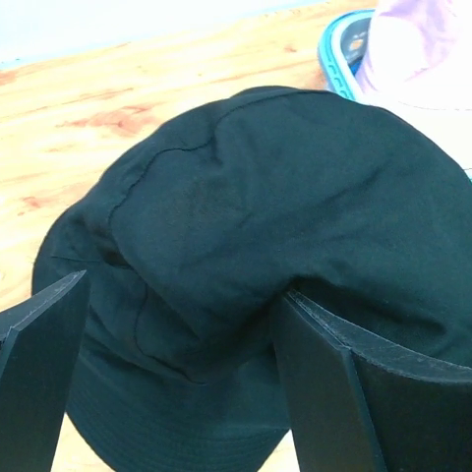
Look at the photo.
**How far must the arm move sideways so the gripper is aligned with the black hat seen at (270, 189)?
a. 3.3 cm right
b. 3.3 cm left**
a

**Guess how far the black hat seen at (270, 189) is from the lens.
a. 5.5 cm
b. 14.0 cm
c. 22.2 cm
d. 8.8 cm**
b

